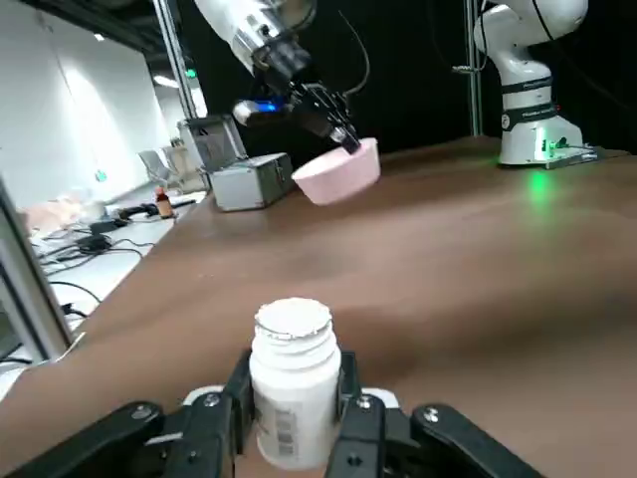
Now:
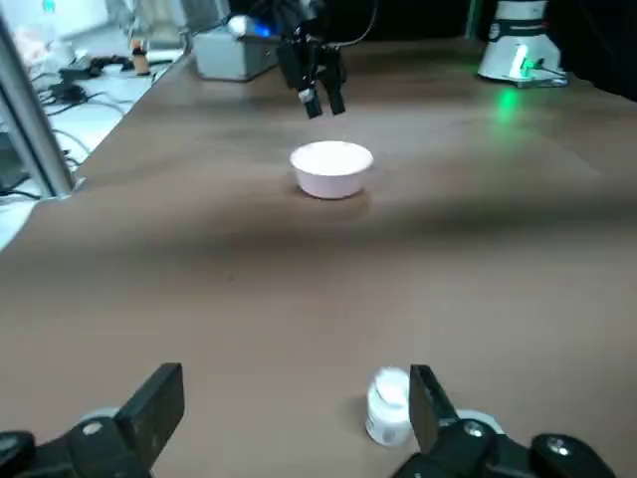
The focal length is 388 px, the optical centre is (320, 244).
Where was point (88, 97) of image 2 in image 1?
[112, 245]
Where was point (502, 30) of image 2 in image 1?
[512, 119]
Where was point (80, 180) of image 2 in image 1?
[78, 337]
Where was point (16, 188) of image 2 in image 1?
[10, 355]
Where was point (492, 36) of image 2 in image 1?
[504, 126]
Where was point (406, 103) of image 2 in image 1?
[429, 202]
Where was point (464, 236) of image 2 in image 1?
[546, 352]
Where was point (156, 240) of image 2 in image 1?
hidden
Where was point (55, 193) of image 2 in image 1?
[47, 356]
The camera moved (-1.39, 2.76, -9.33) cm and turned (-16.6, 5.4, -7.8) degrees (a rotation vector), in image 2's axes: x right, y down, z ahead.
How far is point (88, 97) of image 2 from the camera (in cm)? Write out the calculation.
In image 1: (112, 245)
Lens distortion: small
Without the rotation = (112, 245) rotated by (16.6, -5.4, 7.8) degrees = (59, 91)
Shift in x = 59 - 88 = -29 px
Pixels from centre = 59 - 320 = -261 px
Depth = (focal length * move right - pixels from centre * move ahead) / shift = (388 * (-1.39) - (-261) * (-9.33)) / (-29) = (-539.32 - 2435.13) / (-29) = -2974.45 / (-29) = 102.6 cm
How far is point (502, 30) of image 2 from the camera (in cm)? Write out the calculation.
In image 1: (512, 119)
Lens distortion: small
Without the rotation = (512, 119) rotated by (16.6, -5.4, 7.8) degrees = (515, 17)
Shift in x = 515 - 502 = 13 px
Pixels from centre = 515 - 320 = 195 px
Depth = (focal length * move right - pixels from centre * move ahead) / shift = (388 * (-1.39) - 195 * (-9.33)) / 13 = (-539.32 - (-1819.35)) / 13 = 1280.03 / 13 = 98.5 cm
